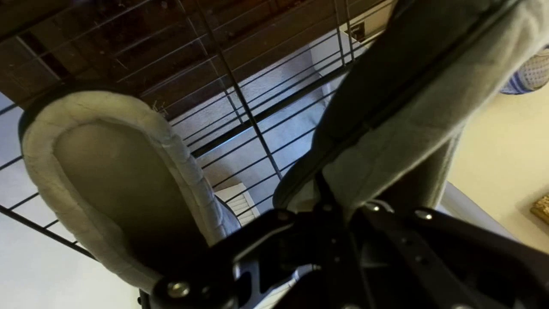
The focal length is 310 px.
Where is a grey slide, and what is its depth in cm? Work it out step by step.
Position in the image: (115, 172)
Edge pixels: (59, 220), (177, 136)
Size in the image = √((177 - 59)² + (220 - 136)²) = 145 px
Physical size ≈ 9.1 cm
Depth = focal length · physical size / size in the image = 310 · 9.1 / 145 = 19.5 cm
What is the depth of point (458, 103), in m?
0.106
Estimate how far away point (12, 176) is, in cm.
73.7
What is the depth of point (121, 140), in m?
0.196
